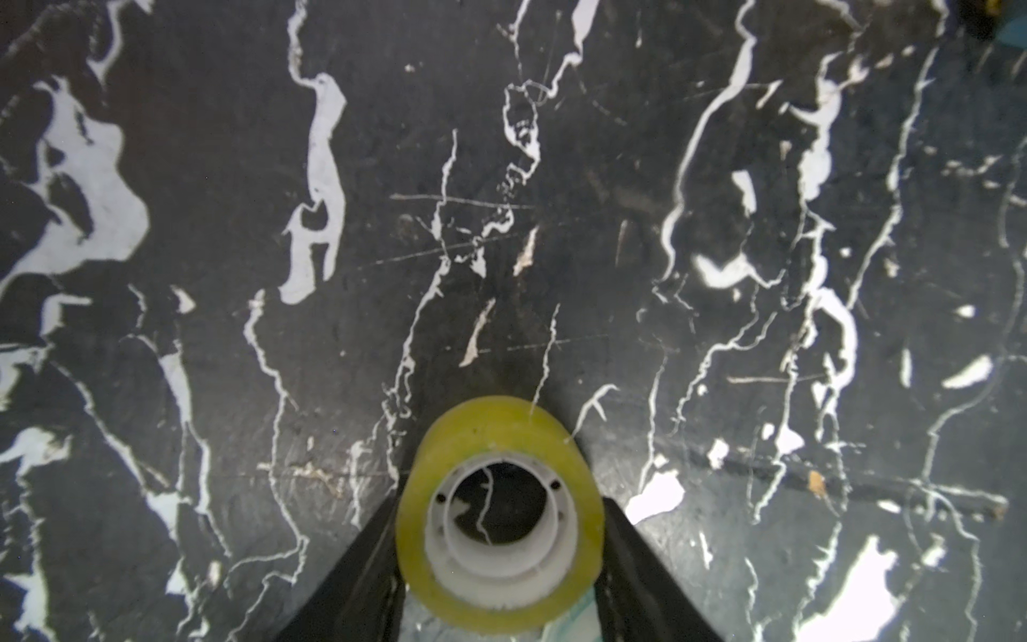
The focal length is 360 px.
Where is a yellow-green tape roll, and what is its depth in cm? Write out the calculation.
Pixel: (504, 587)
Edge pixels: (397, 515), (603, 515)
Span in pixels = 603 − 397 = 206 px
Actual span ≈ 4.7 cm
Depth = focal length × actual span ÷ span in pixels = 360 × 4.7 ÷ 206 = 8.2 cm
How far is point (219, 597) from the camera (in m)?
0.097
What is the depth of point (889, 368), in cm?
10.2
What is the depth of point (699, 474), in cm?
10.1
